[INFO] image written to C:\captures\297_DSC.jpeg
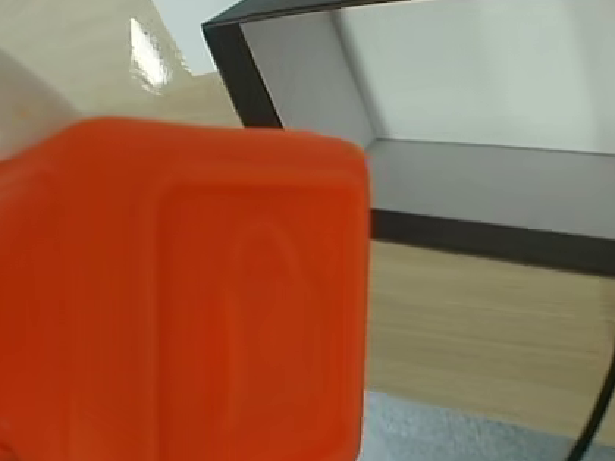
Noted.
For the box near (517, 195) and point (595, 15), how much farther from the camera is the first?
roughly 3.1 centimeters

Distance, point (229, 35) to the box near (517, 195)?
roughly 11.2 centimeters

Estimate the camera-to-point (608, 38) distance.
roughly 19.1 centimeters

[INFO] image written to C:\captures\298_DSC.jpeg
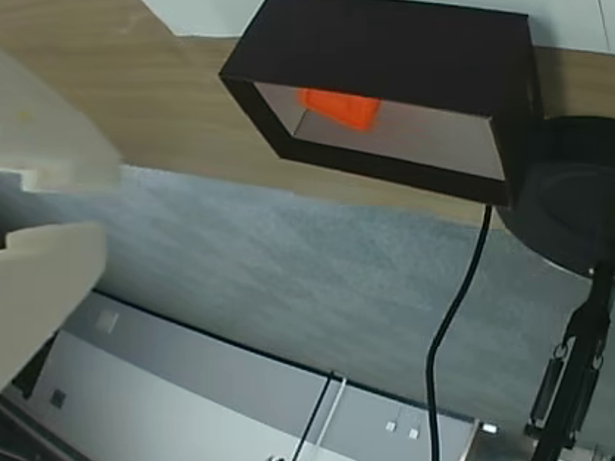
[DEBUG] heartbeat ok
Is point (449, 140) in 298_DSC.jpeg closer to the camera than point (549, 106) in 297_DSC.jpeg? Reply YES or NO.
NO

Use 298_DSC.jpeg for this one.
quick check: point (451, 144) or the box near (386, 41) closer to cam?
the box near (386, 41)

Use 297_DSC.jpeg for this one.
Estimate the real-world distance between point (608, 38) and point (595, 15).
roughly 0.9 centimeters

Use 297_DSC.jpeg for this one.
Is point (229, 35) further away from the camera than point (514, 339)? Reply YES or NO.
NO

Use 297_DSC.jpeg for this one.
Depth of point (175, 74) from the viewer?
roughly 35.9 centimeters

